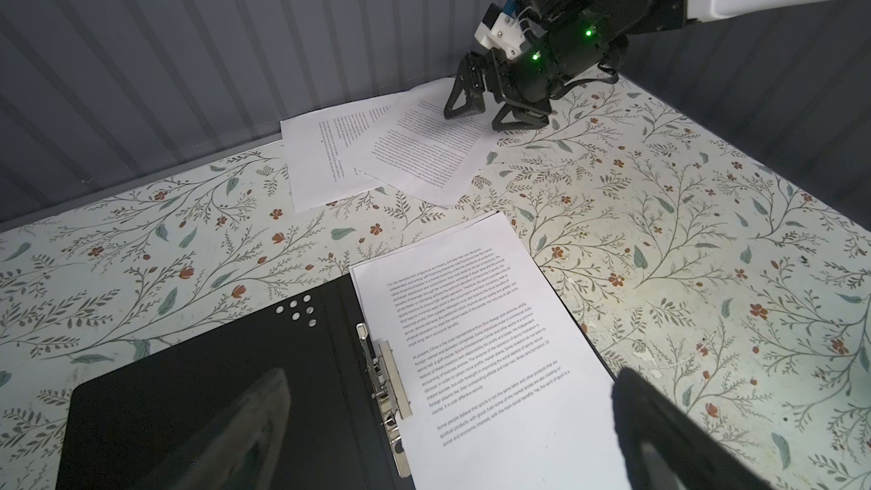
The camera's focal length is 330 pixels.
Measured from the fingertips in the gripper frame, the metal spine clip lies 0.06 metres left, 0.21 metres down and 0.14 metres forward.
